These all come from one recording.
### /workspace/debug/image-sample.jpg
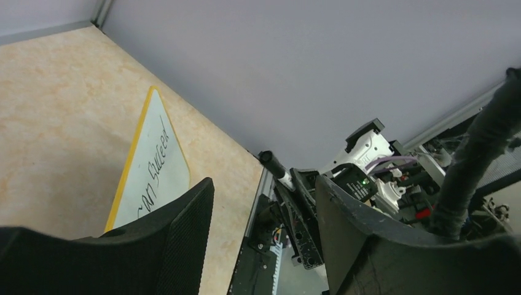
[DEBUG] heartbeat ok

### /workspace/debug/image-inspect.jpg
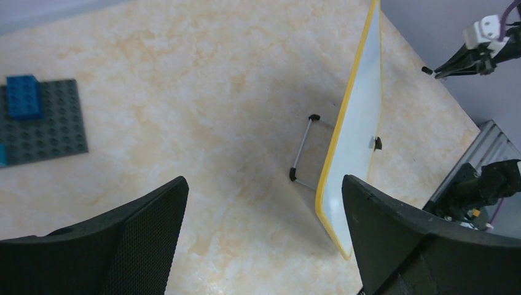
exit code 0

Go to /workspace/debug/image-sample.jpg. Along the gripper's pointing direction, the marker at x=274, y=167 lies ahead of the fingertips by 4.0 cm.
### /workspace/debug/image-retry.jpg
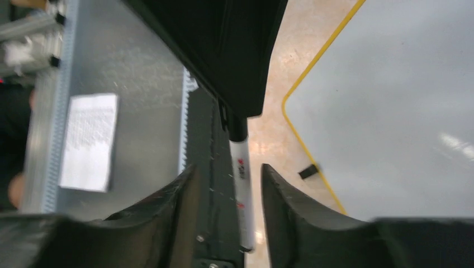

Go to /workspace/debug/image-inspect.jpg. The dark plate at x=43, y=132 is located 41.1 cm from the end effector's fingertips.
